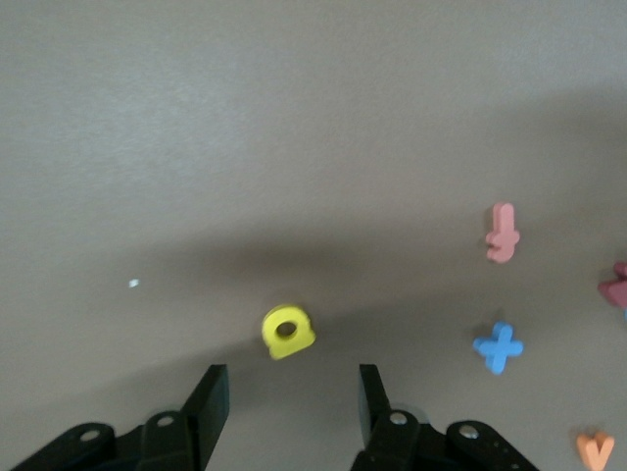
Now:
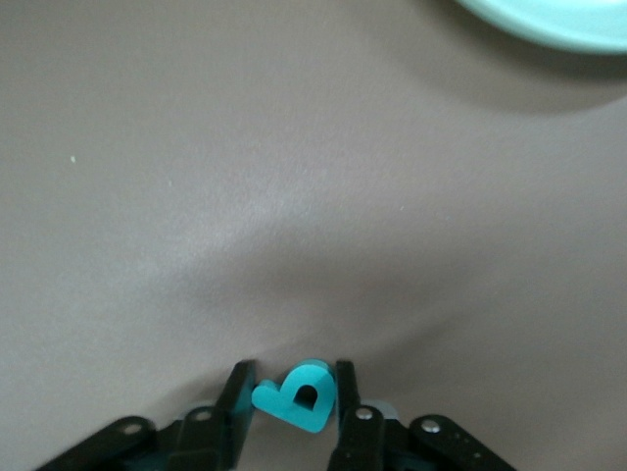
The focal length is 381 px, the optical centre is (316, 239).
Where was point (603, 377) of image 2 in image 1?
[315, 37]
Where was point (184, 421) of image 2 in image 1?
on the gripper
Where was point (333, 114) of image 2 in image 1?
out of view
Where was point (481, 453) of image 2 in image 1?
on the gripper
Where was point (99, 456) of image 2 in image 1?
on the gripper
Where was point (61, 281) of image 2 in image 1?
out of view
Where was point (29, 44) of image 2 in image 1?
out of view
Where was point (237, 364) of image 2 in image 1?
on the gripper
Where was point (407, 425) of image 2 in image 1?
on the gripper
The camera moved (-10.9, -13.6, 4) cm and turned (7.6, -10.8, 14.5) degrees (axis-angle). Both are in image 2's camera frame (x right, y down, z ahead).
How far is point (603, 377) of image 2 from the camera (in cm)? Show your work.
Same point in image 1: (315, 37)
Lens distortion: small
With the camera's turn undone = (315, 37) rotated by (-7.6, 10.8, -14.5) degrees = (343, 94)
Disparity in y = 94 - 377 = -283 px
Pixels from centre = 94 - 239 = -145 px
Depth = (focal length * move down - pixels from centre * move ahead) / disparity = (381 * (-13.6) - (-145) * 4) / (-283) = (-5181.6 - (-580)) / (-283) = -4601.6 / (-283) = 16.3 cm
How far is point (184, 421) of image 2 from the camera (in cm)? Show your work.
Same point in image 1: it moves with the camera, so can't triangulate
Depth by eye ≈ 11.5 cm
